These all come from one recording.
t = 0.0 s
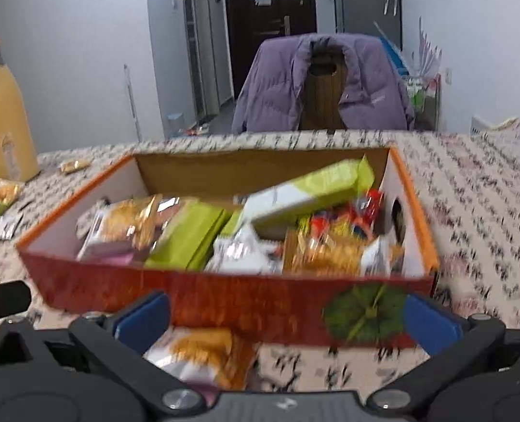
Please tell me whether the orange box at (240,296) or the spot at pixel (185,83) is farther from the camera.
spot at pixel (185,83)
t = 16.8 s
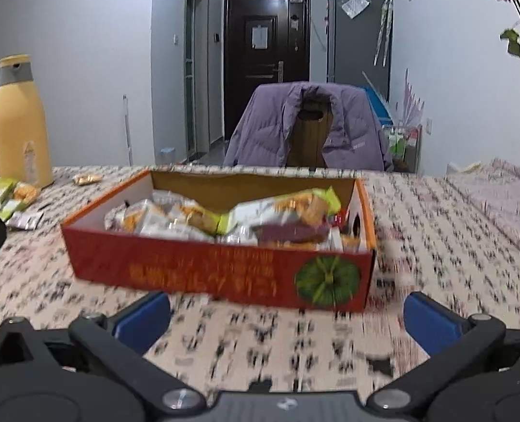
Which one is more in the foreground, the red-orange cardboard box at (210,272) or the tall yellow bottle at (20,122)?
red-orange cardboard box
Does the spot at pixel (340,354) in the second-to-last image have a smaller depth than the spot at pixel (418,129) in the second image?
Yes
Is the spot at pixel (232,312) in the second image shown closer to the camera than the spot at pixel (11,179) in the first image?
Yes
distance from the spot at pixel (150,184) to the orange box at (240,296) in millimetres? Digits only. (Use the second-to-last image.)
292
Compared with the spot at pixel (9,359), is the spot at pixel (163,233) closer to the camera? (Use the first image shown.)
No
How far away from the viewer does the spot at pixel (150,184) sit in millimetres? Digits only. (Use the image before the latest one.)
463
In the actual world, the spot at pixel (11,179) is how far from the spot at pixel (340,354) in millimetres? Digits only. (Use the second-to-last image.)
675
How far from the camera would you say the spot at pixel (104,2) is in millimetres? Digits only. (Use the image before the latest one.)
2334
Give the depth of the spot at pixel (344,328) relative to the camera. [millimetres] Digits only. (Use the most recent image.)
302
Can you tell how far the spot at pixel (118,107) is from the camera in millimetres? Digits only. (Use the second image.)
2801
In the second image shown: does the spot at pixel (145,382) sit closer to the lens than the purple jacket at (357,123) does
Yes
